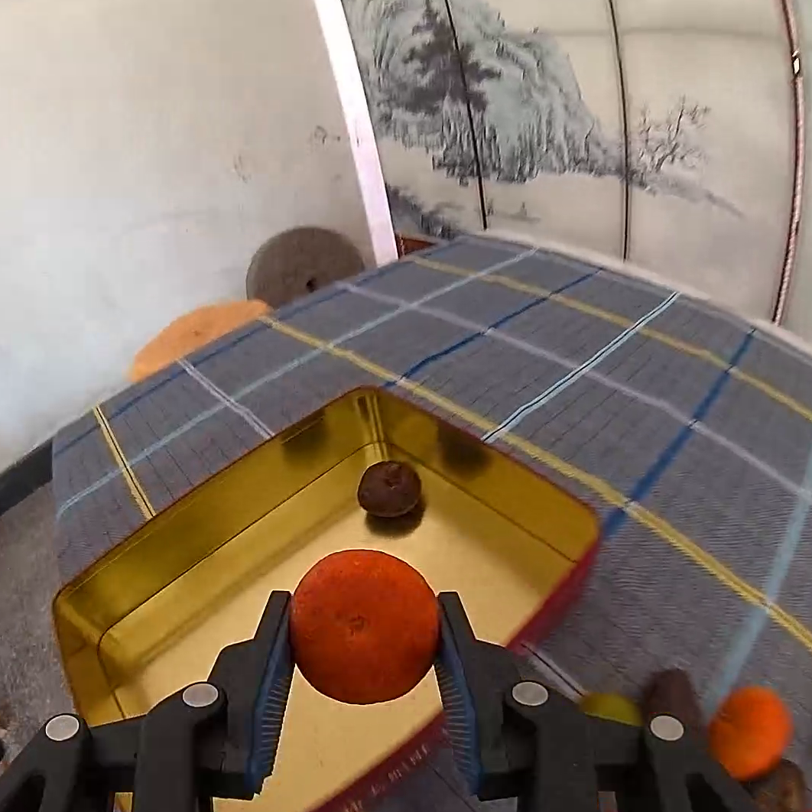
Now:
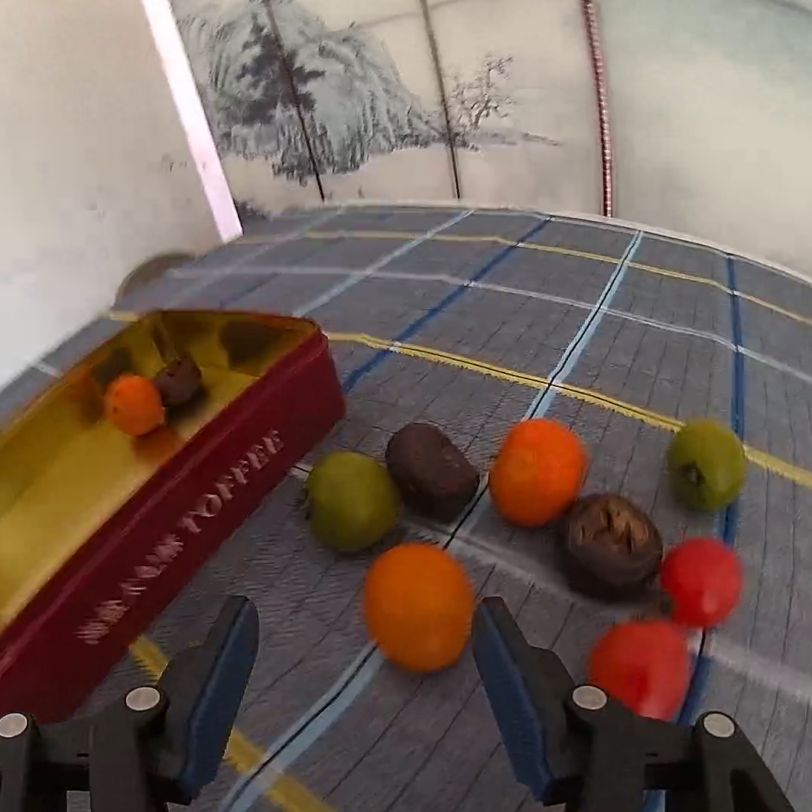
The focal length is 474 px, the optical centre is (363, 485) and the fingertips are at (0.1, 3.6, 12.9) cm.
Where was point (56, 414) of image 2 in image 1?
[234, 488]
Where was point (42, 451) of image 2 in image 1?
[211, 530]
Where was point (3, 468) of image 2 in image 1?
[163, 545]
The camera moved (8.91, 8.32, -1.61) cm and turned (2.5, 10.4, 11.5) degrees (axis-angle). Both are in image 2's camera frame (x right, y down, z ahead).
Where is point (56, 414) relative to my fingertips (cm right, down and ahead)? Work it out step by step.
In image 1: (234, 488)
Lens distortion: too large to triangulate
Depth ≈ 26.8 cm
Right of the camera ≈ -20.7 cm
Down from the camera ≈ -4.8 cm
Offset = (right, down, depth) - fingertips = (-20.7, -4.8, 26.8) - (0.1, 3.6, 12.9) = (-20.8, -8.4, 13.9) cm
Would closing now pinch that exact spot? no
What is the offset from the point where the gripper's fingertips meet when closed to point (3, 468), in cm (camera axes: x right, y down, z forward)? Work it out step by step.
In image 1: (163, 545)
Lens distortion: too large to triangulate
Depth ≈ 24.4 cm
Right of the camera ≈ -23.6 cm
Down from the camera ≈ -1.2 cm
Offset = (right, down, depth) - fingertips = (-23.6, -1.2, 24.4) - (0.1, 3.6, 12.9) = (-23.7, -4.8, 11.5) cm
Would closing now pinch that exact spot? no
